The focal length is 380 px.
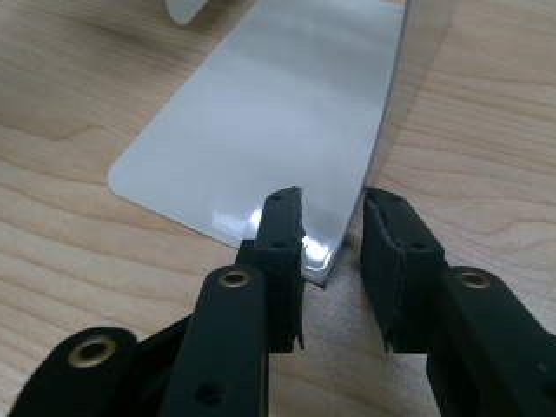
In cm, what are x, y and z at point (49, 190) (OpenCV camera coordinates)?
(-7.9, -0.6, 13.5)

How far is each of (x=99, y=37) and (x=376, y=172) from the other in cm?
14.3

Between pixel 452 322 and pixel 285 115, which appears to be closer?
pixel 452 322

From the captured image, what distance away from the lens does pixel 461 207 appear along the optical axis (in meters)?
0.116

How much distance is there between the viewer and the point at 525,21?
0.158m

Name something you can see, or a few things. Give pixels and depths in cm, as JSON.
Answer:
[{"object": "glossy white foot plate", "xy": [282, 148], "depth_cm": 13.4}]

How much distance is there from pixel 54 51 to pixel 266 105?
4.17 inches

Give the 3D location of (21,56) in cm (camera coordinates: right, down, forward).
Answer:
(-11.5, -6.8, 17.6)

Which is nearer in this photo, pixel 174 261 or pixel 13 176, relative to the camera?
pixel 174 261

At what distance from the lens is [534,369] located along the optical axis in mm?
46

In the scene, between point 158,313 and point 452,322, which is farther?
point 158,313

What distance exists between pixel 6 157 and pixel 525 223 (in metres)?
0.181

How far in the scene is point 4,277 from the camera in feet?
0.393

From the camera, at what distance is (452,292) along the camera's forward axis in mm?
62

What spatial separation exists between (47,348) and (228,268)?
0.071 metres

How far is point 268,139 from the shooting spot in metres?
0.136

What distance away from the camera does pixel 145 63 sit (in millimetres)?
166

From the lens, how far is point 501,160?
0.123m
